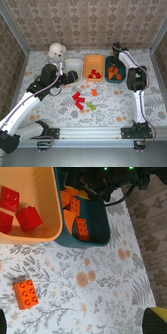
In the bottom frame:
the orange lego at pixel [26, 293], width
a: 3.5 cm b: 2.0 cm c: 0.6 cm d: 1.1 cm
a
